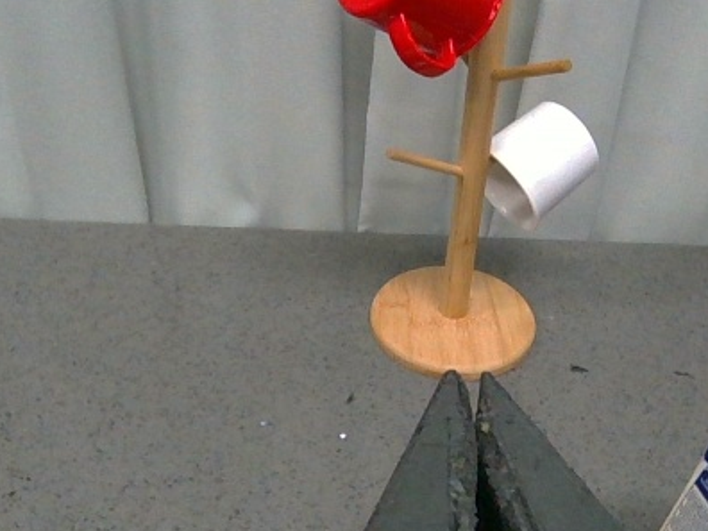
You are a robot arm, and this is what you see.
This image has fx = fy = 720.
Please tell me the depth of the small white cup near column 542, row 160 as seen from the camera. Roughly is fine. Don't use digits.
forty-eight centimetres

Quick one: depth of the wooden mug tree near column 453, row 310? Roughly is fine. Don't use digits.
fifty-six centimetres

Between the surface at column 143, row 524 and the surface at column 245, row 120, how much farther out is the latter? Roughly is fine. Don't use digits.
twenty-two centimetres

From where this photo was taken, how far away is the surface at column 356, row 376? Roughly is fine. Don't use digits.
fifty-two centimetres

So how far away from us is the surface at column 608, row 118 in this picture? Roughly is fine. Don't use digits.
sixty-two centimetres

